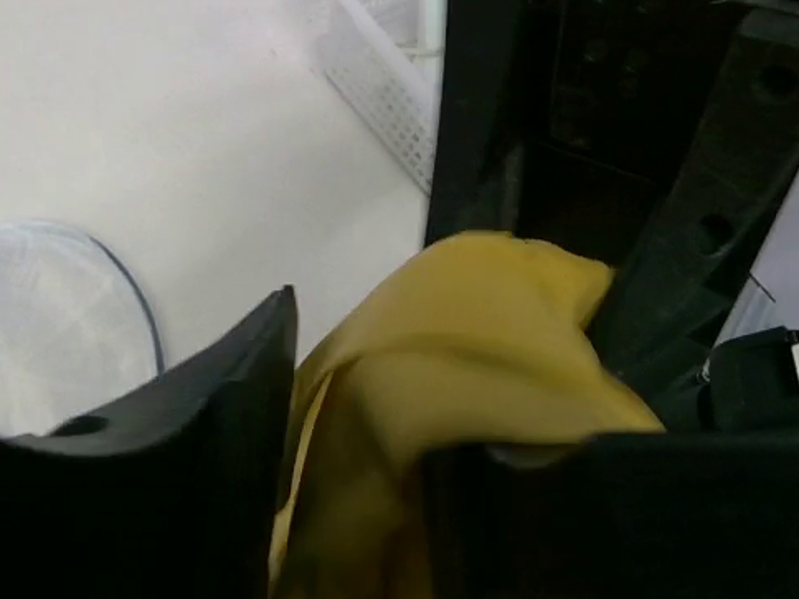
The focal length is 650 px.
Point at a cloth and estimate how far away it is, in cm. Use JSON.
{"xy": [466, 349], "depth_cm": 10.4}
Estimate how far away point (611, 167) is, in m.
0.17
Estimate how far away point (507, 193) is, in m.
0.18
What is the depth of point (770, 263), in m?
0.70
